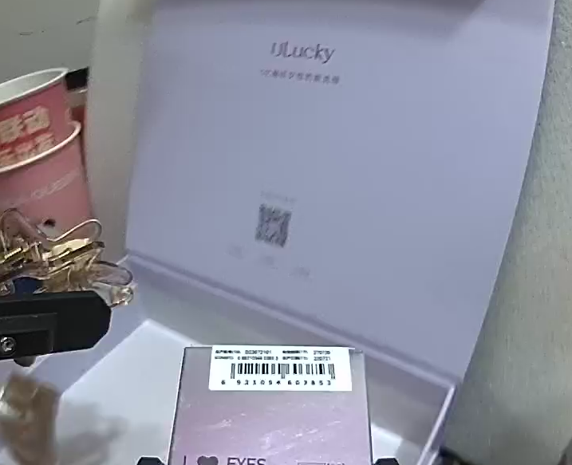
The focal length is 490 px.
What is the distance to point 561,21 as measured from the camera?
0.17m

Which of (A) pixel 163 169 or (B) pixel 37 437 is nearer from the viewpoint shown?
(B) pixel 37 437

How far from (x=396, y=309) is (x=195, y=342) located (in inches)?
6.00

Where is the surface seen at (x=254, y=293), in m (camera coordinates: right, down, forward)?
(-0.017, 0.033, 0.266)

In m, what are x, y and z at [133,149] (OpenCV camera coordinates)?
(-0.099, -0.058, 0.312)

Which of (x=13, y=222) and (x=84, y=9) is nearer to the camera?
(x=13, y=222)

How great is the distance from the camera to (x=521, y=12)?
178mm

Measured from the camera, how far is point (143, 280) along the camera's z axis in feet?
1.04

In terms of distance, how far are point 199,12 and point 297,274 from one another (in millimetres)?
163

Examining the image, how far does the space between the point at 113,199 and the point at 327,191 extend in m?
0.17

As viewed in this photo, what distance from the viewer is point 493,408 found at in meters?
0.21

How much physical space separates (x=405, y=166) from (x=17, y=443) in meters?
0.21

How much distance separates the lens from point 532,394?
7.61 inches

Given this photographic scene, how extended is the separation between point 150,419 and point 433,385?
16.4 centimetres

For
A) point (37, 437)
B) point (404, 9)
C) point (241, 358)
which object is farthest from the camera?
point (404, 9)

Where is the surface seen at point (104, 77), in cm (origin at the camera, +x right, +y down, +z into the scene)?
(-12.4, -11.3, 31.8)

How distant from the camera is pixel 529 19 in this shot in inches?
6.95

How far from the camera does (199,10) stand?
0.27m

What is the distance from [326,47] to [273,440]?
184 mm

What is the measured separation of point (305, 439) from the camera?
111mm

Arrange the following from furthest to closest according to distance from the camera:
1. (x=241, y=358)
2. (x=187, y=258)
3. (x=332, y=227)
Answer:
1. (x=187, y=258)
2. (x=332, y=227)
3. (x=241, y=358)

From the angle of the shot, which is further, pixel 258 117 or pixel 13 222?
pixel 13 222

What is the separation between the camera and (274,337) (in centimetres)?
26.9
